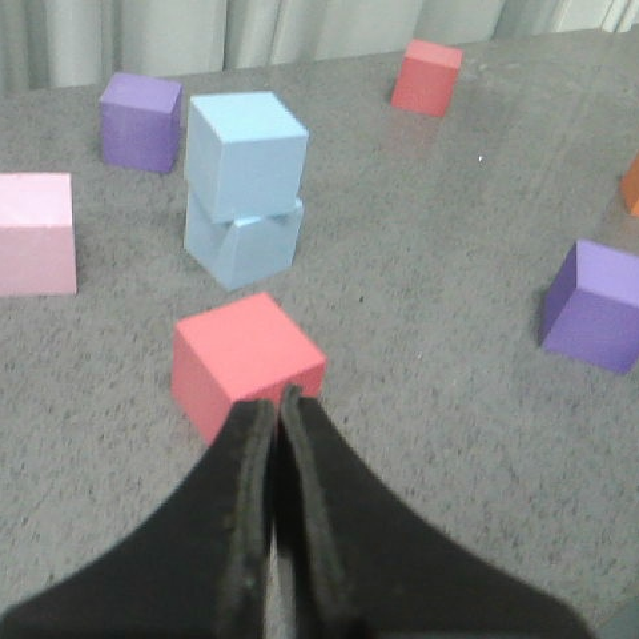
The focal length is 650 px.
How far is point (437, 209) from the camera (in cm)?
59.4
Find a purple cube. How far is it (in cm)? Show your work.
Position in the image: (607, 309)
Edge pixels: (588, 363), (625, 251)
Apparent size = √((625 − 588)² + (363 − 251)²) = 118 px
Real size ≈ 8.3 cm
Depth = focal length × real size / apparent size = 650 × 8.3 / 118 = 45.7 cm
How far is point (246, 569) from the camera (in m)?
0.069
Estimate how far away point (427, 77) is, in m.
0.726
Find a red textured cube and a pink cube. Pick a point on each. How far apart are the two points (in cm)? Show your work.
Red textured cube: at (426, 80), depth ≈ 72.9 cm
Pink cube: at (17, 218), depth ≈ 40.4 cm
Gap in the image plane ≈ 37.7 cm
Depth gap = 72.9 − 40.4 = 32.5 cm
Distance = √(gap in the image plane² + depth gap²) = √(37.7² + 32.5²) = 49.8 cm
